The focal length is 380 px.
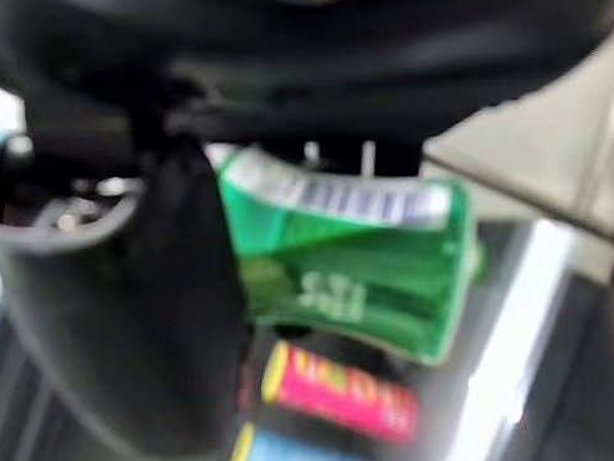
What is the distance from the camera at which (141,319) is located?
0.065m

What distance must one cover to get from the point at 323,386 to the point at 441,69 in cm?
44.0

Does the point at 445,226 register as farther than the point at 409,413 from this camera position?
No

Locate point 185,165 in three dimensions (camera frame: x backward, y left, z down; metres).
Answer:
(-0.066, 0.021, -0.011)

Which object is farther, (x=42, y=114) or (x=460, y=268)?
(x=460, y=268)

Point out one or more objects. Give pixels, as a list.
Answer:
- small green can (354, 259)

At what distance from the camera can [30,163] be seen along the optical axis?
2.49 inches

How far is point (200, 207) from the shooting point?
7.1cm

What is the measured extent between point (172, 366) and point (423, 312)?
55 mm

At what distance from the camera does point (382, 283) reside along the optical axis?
3.54 inches

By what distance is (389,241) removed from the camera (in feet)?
0.292

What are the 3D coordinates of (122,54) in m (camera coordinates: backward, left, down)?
(-0.053, 0.025, -0.024)

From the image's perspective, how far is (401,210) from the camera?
90mm

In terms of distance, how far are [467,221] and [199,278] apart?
60 millimetres

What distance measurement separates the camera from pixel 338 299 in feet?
0.300

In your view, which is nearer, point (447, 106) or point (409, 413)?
point (447, 106)

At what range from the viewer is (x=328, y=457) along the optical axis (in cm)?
50.1

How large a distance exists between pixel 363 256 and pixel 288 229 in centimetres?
1.9
